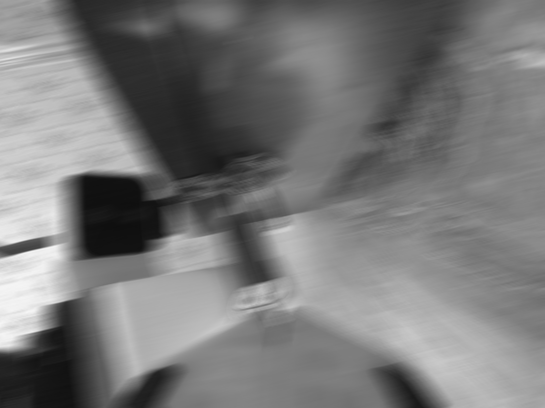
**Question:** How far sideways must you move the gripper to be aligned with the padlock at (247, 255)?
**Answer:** The left/right gap between the gripper fingers and the padlock at (247, 255) measures 0.8 cm to the left.

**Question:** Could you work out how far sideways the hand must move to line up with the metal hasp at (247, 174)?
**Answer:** Taken left-right from the claw, the metal hasp at (247, 174) is located 1.0 cm to the left.

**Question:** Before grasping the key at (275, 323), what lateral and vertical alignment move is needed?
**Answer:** The alignment correction needed for the key at (275, 323) in the gripper's frame is 0.1 cm to the left and 0.9 cm up.

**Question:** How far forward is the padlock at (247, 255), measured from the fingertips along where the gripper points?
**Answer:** The approach depth from the fingertips to the padlock at (247, 255) is about 0.9 cm.

